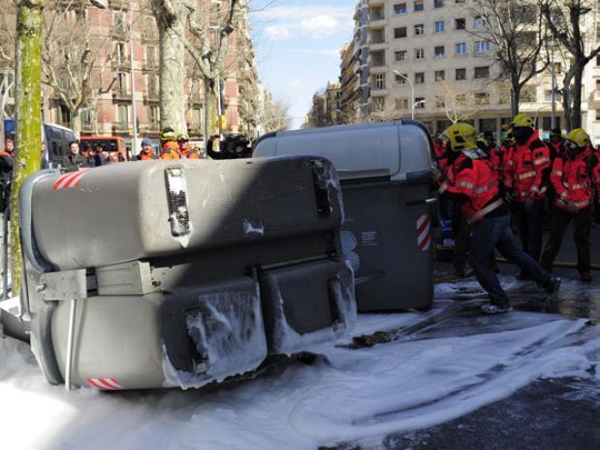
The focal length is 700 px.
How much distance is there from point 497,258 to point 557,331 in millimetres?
4355

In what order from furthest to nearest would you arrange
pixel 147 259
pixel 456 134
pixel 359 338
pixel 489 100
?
pixel 489 100
pixel 456 134
pixel 359 338
pixel 147 259

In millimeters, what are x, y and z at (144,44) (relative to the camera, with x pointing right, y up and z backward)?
(-14692, 17125, -66312)

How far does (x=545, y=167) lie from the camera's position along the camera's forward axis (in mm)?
8250

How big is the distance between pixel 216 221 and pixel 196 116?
70796 millimetres

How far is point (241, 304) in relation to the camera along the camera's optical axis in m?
3.96

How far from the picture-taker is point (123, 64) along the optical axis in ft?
210

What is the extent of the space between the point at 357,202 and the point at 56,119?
62.3m

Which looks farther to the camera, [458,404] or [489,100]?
[489,100]

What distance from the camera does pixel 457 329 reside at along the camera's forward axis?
5.91m

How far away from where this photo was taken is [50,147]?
18.8m

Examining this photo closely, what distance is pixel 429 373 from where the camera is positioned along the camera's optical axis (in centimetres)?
461

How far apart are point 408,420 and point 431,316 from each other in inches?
106

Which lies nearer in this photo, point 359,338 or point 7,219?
point 359,338

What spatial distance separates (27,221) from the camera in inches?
157

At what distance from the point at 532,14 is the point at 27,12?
91.0 feet

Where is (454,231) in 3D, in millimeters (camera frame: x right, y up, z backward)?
(2289, -94, -10398)

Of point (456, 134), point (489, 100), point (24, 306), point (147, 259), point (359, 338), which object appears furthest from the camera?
point (489, 100)

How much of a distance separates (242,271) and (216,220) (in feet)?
1.32

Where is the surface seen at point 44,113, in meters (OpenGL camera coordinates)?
(-13.02, 5.65, -35.62)

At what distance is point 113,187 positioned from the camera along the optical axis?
3.60m

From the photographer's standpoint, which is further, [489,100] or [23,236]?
[489,100]

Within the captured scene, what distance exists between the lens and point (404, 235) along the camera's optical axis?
6.39 meters
